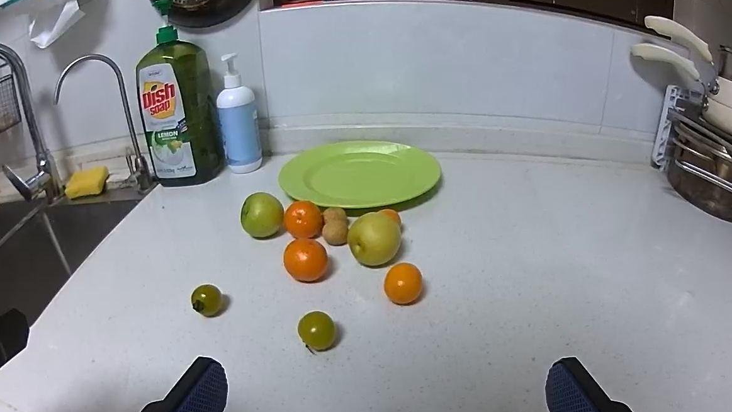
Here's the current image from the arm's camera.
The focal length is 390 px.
true width of the yellow-green pear at pixel (374, 239): 5.0 cm.
real distance the green apple at pixel (262, 214) to the yellow-green pear at pixel (374, 239): 13.1 cm.
deeper object, the empty green plate at pixel (360, 175) vs the yellow-green pear at pixel (374, 239): The empty green plate.
